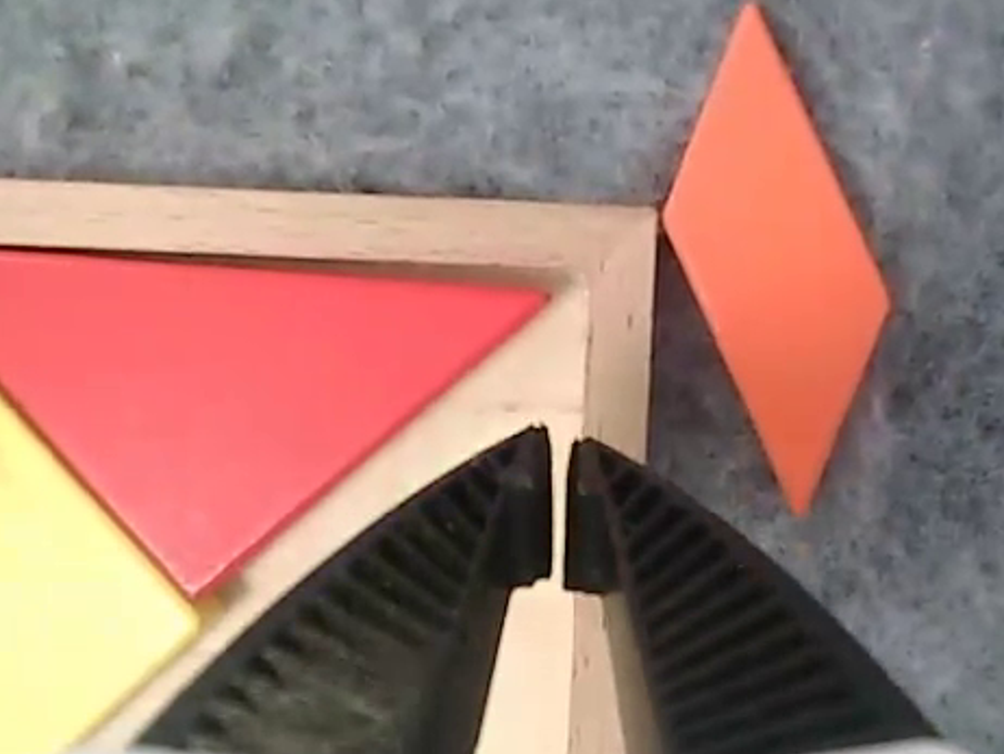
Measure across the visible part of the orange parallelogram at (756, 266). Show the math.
True span ≈ 2.7 cm
Edge pixels: (694, 295), (856, 221)
Span in pixels = √((856 - 694)² + (295 - 221)²) = 178 px
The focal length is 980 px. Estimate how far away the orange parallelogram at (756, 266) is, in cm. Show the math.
Depth = focal length · true span / span in pixels = 980 · 2.7 / 178 = 14.9 cm
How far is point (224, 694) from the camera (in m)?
0.083
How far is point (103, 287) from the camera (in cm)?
14.2
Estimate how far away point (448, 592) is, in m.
0.096
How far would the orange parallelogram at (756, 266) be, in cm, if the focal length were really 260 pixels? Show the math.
Depth = focal length · true span / span in pixels = 260 · 2.7 / 178 = 3.9 cm
